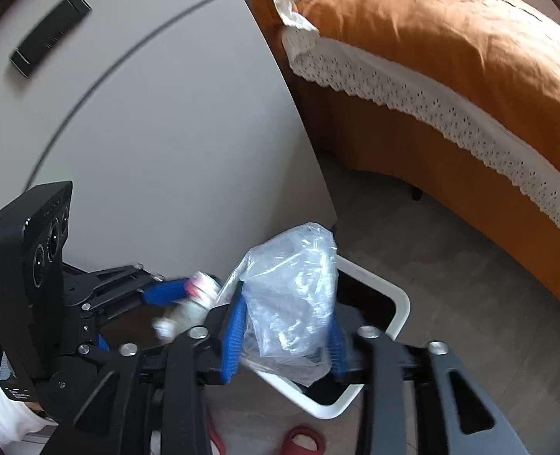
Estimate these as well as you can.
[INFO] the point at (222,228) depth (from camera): 323 millimetres
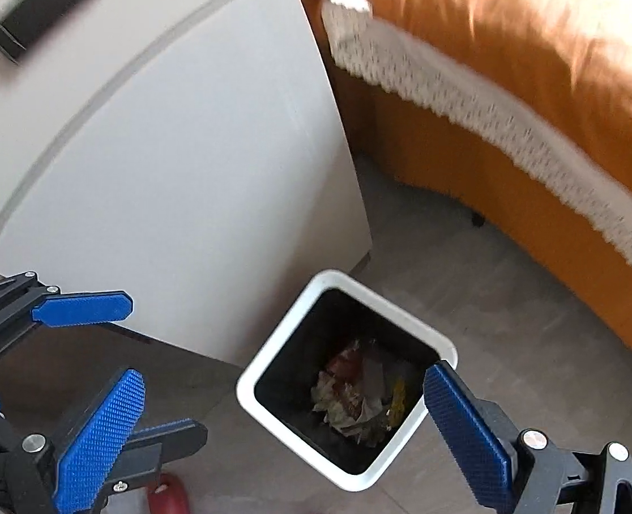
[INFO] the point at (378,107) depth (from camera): 524 millimetres
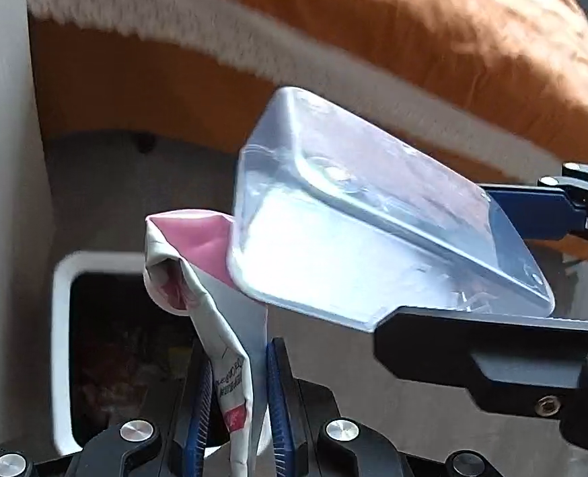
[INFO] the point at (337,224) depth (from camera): 95 millimetres
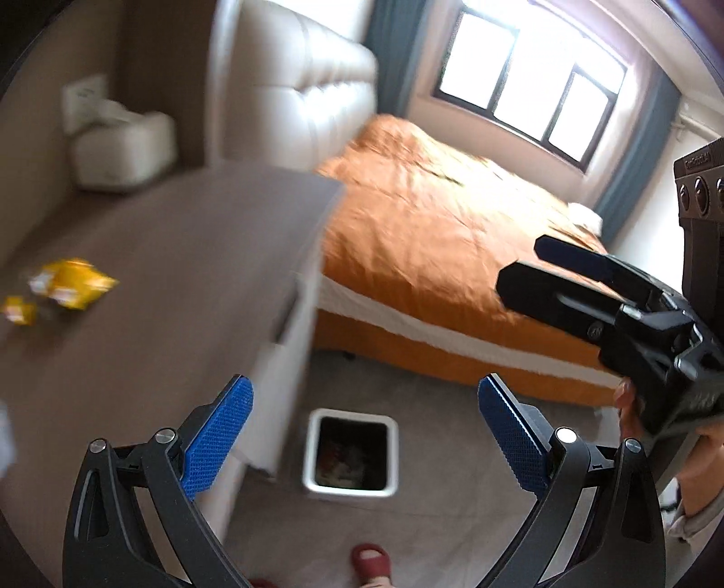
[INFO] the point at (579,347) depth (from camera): 699 millimetres
